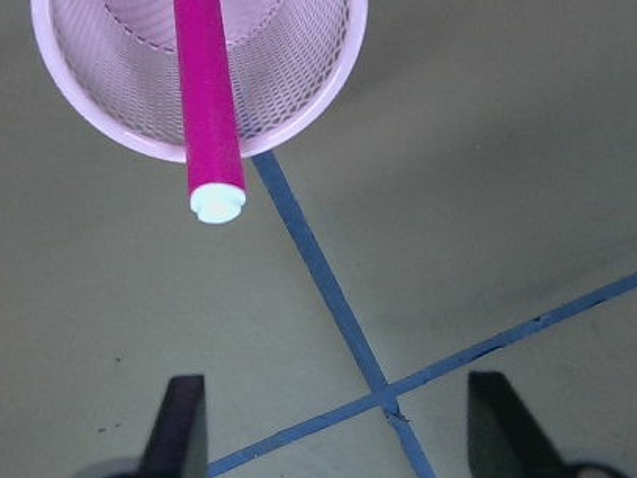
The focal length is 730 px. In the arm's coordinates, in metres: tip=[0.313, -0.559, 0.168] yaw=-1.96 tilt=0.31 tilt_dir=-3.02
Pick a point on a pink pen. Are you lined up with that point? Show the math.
Pink pen: at (218, 195)
Going straight down, the gripper lands at: (245, 136)
Offset right in the image ≈ -0.020 m
Offset up in the image ≈ 0.036 m (as if seen from straight overhead; perspective puts the point's pixel below the landing spot)
Image right, in the arm's axes = (cos(yaw), sin(yaw)) = (cos(-1.96), sin(-1.96)) = (-0.379, -0.925)
Image up, in the arm's axes = (-sin(yaw), cos(yaw)) = (0.925, -0.379)
Move = offset right * image right + offset up * image up = -0.020 * (-0.379, -0.925) + 0.036 * (0.925, -0.379) = (0.041, 0.005) m
Goal = tip + move = (0.313, -0.559) + (0.041, 0.005) = (0.354, -0.554) m
Distance to move = sqrt(0.041^2 + 0.005^2) = 0.041 m
Lined up (within 0.02 m)? 0.041 >= 0.02, so no
